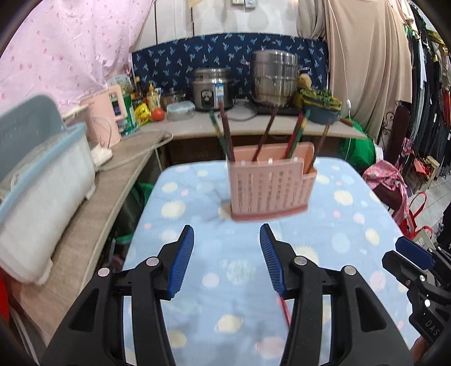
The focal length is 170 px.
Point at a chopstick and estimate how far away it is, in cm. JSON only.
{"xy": [257, 151], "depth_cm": 33.6}
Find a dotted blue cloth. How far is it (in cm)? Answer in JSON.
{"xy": [224, 317], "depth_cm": 21.4}
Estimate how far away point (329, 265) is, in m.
0.26
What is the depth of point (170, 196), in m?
0.45
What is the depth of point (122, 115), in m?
0.60
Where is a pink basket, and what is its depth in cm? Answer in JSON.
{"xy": [270, 187], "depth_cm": 32.3}
